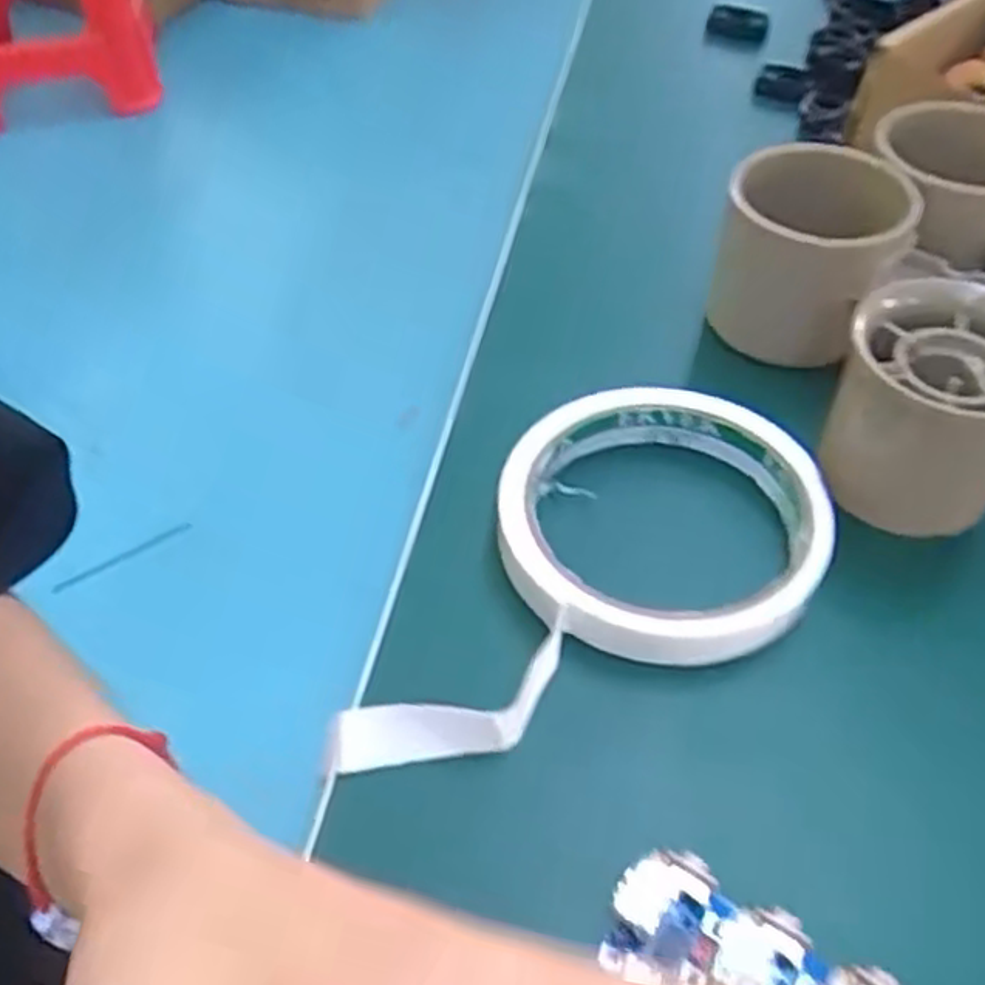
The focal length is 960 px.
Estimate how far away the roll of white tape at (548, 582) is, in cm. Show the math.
Edges: (331, 729), (836, 525)
Real size: about 15.5 cm
Size in pixels = sqrt((836 - 331)^2 + (729 - 525)^2) = 545 px
Distance = focal length * real size / size in pixels = 960 * 15.5 / 545 = 27.3 cm
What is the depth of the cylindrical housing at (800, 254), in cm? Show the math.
Edges: (813, 143), (813, 368)
Real size: about 7.5 cm
Size in pixels = 368 - 143 = 225 px
Distance = focal length * real size / size in pixels = 960 * 7.5 / 225 = 32.0 cm
